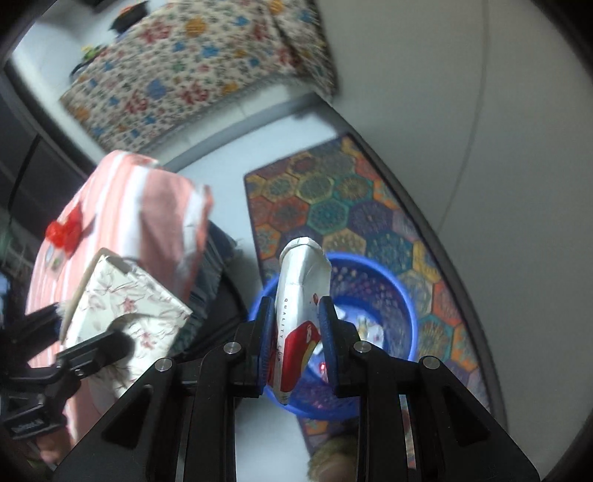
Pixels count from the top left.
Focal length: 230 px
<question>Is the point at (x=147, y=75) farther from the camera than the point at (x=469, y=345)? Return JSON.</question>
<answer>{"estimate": true}</answer>
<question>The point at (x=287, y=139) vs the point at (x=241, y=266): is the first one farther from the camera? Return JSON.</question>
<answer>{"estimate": true}</answer>
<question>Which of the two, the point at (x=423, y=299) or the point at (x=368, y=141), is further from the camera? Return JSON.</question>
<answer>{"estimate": "point at (x=368, y=141)"}</answer>
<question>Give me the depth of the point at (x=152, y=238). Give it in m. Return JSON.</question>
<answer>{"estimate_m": 0.245}</answer>
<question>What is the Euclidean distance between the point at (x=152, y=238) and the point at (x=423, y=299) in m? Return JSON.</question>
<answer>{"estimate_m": 0.605}</answer>
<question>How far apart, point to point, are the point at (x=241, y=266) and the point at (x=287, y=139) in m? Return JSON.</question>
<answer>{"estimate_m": 0.619}</answer>
